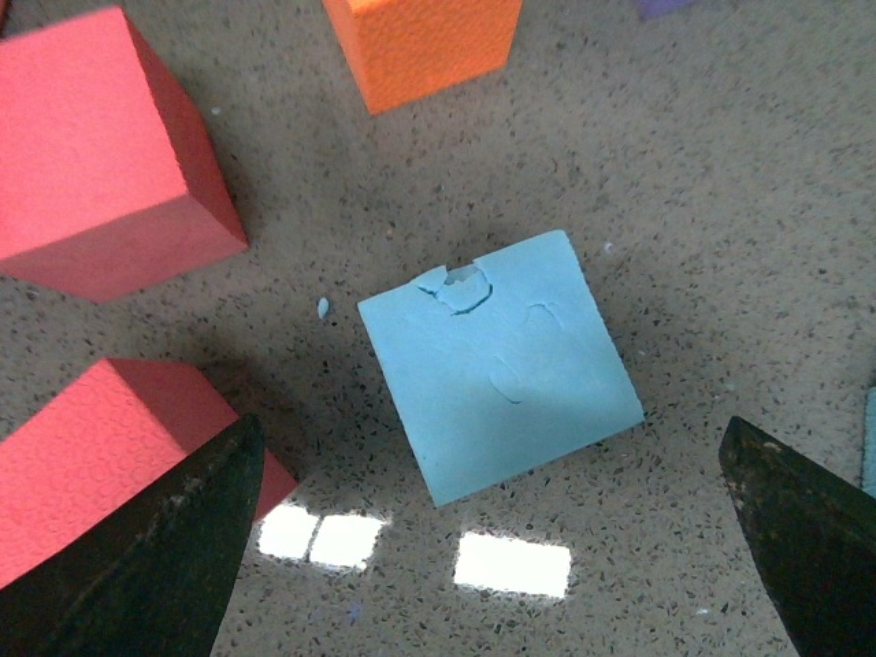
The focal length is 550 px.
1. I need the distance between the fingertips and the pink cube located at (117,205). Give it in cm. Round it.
12
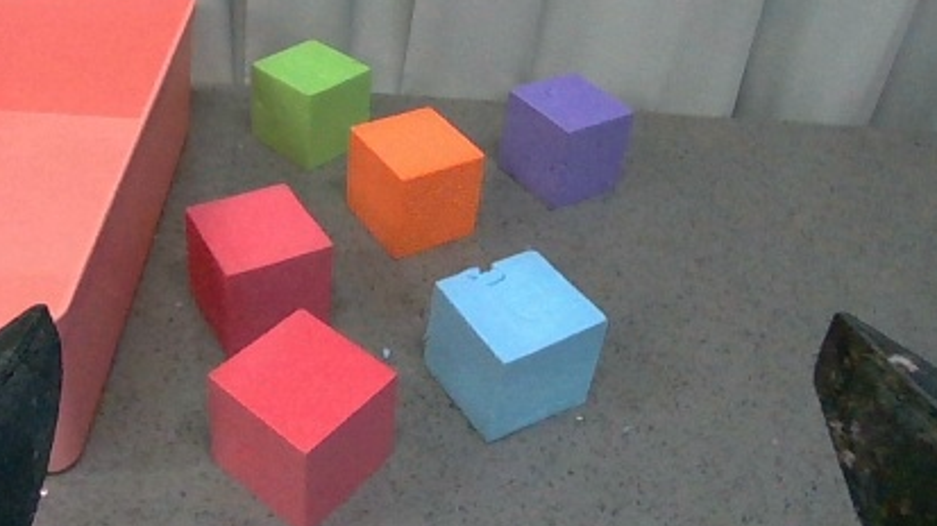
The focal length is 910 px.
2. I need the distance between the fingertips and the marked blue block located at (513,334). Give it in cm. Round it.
33
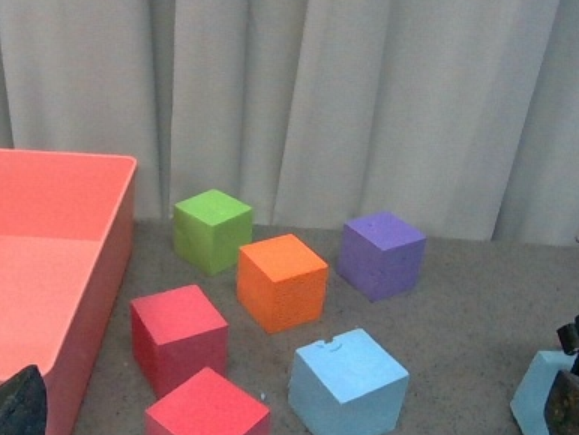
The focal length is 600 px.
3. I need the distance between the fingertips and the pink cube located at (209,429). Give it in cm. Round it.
29
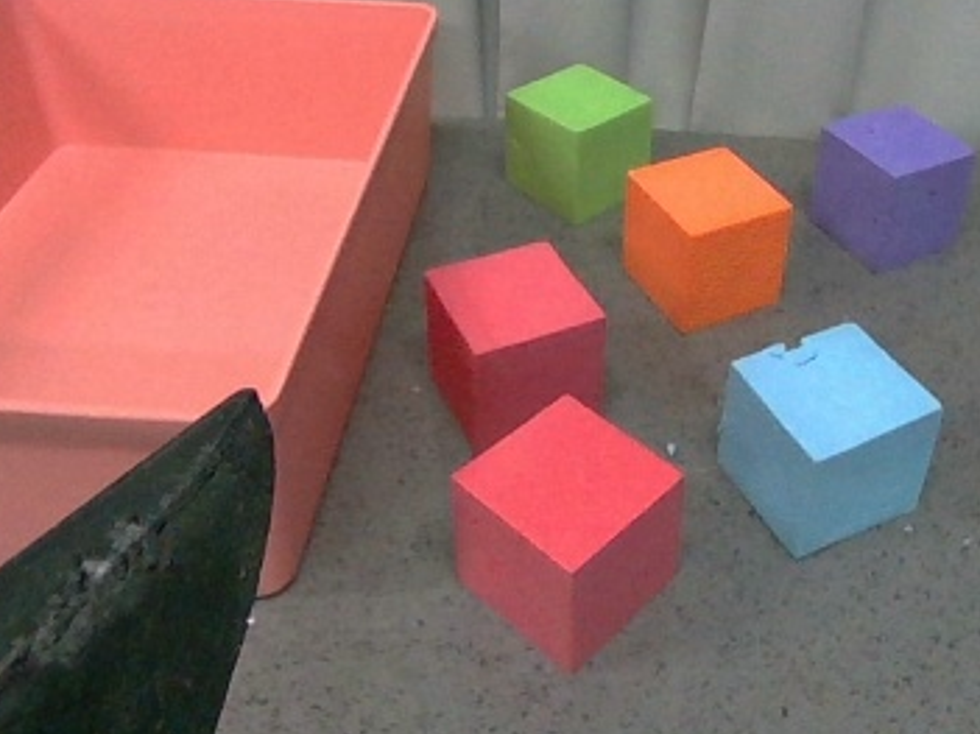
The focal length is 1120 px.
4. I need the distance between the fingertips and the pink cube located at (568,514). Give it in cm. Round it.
29
